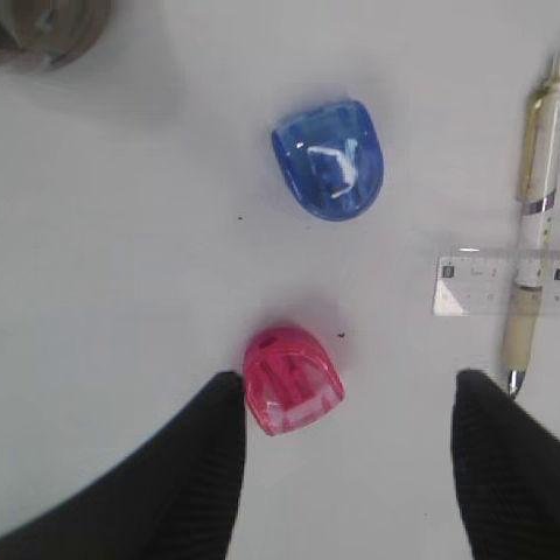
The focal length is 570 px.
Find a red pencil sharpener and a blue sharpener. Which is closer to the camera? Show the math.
Red pencil sharpener: at (293, 380), depth ≈ 22.6 cm
Blue sharpener: at (330, 158), depth ≈ 20.2 cm
Comparison: 20.2 < 22.6
Answer: blue sharpener
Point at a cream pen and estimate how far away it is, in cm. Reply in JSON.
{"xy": [532, 209], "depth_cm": 23.4}
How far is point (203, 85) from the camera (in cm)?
20.5
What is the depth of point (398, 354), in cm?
24.9
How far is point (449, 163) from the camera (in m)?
0.229
